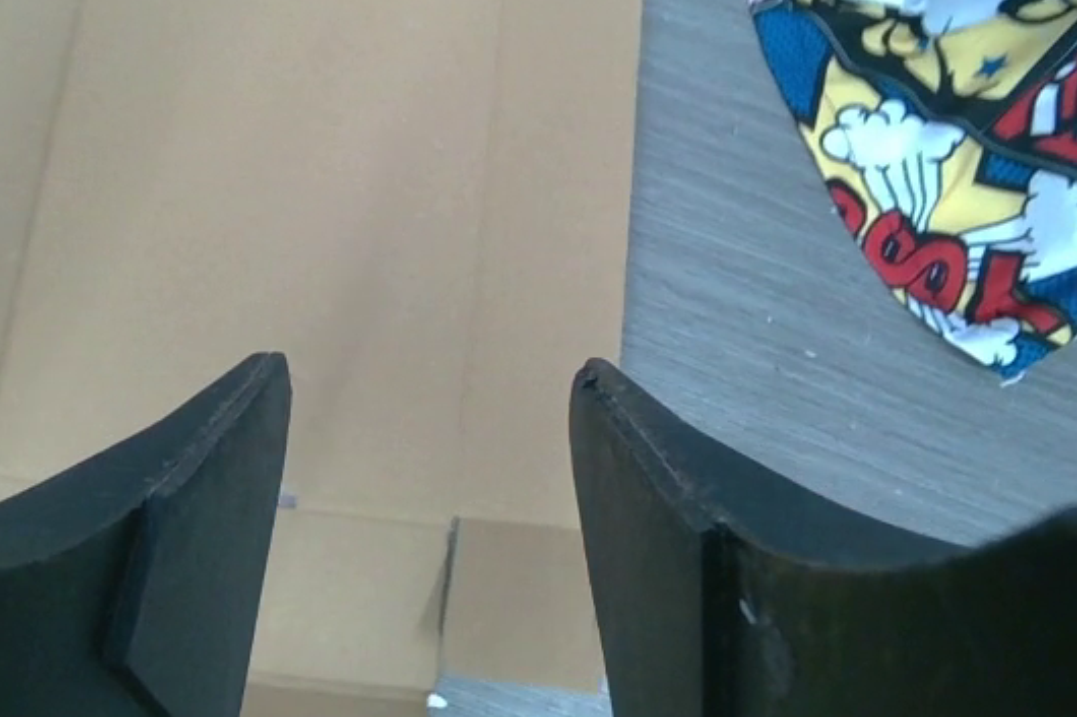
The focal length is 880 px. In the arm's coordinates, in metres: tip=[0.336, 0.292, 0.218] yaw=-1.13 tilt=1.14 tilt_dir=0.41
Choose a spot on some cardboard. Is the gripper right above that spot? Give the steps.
Cardboard: pixel (112, 66)
Going straight down, the gripper lands at: (401, 454)
Error right in the image: about -0.122 m
Error up in the image: about 0.159 m
Image right, in the arm's axes = (cos(yaw), sin(yaw)) = (cos(-1.13), sin(-1.13)) = (0.427, -0.904)
Image up, in the arm's axes = (-sin(yaw), cos(yaw)) = (0.904, 0.427)
Move = error right * image right + error up * image up = -0.122 * (0.427, -0.904) + 0.159 * (0.904, 0.427) = (0.092, 0.178) m
Goal = tip + move = (0.336, 0.292) + (0.092, 0.178) = (0.428, 0.470) m
Distance to move = sqrt(0.092^2 + 0.178^2) = 0.200 m
Lined up (within 0.02 m)? 0.200 >= 0.02, so no
